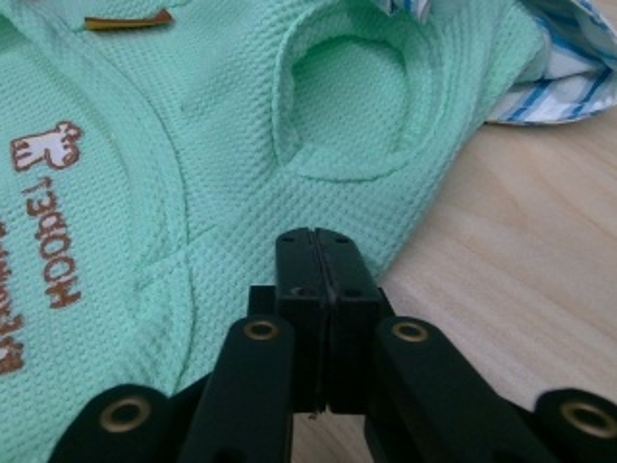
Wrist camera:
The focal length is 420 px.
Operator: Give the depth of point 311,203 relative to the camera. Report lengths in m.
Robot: Around 0.105 m.
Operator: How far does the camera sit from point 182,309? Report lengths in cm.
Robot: Around 9.0 cm.
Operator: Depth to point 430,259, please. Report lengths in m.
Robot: Around 0.120 m.
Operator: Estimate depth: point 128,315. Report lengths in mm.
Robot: Around 90 mm.
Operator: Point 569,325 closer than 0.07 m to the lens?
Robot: No.
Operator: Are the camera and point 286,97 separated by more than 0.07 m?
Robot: Yes.
